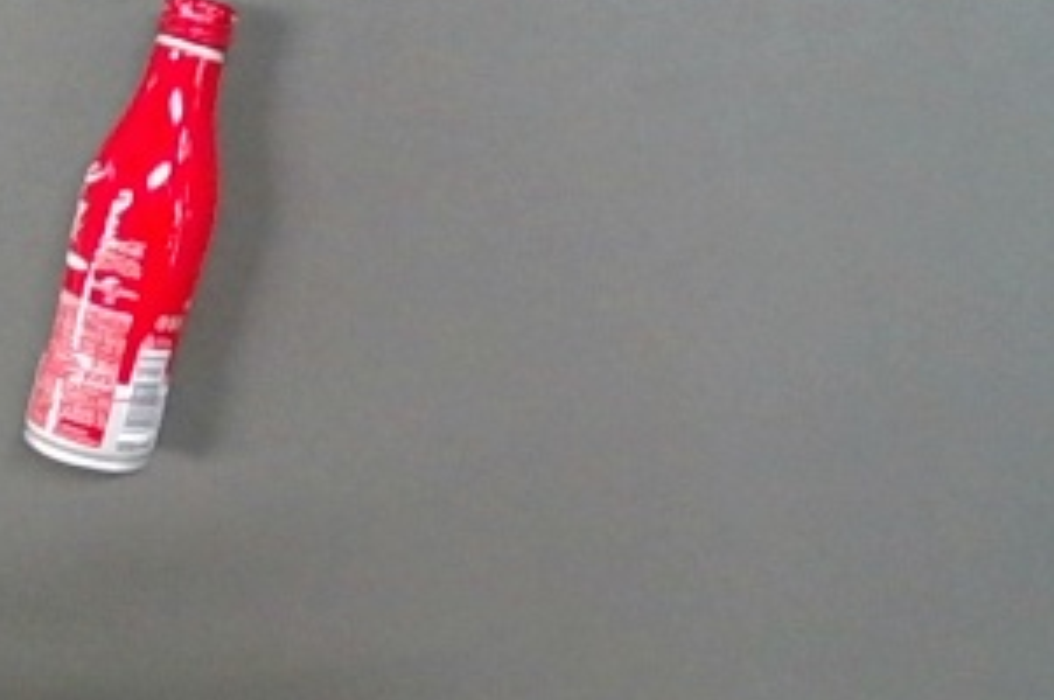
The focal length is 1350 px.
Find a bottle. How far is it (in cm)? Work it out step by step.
Pixel: (127, 239)
Endpoints: (76, 215), (208, 248)
Span in the image = √((208 - 76)² + (248 - 215)²) = 136 px
Actual span ≈ 5.2 cm
Depth = focal length · actual span / span in the image = 1350 · 5.2 / 136 = 51.6 cm
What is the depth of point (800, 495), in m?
0.577
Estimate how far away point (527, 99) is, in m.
0.549
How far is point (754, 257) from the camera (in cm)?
55.9
